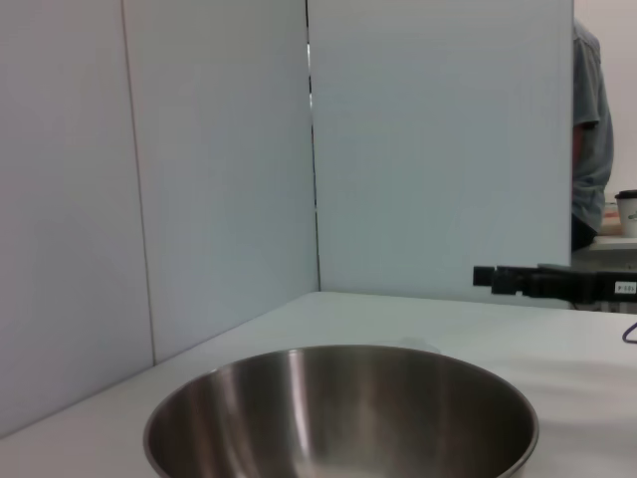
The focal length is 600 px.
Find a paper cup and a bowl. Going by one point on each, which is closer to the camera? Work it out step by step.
Paper cup: at (627, 211), depth ≈ 159.6 cm
Bowl: at (338, 414), depth ≈ 44.3 cm
Comparison: 44.3 < 159.6
Answer: bowl
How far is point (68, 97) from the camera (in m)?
0.60
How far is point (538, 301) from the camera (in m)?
0.89
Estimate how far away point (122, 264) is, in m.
0.66
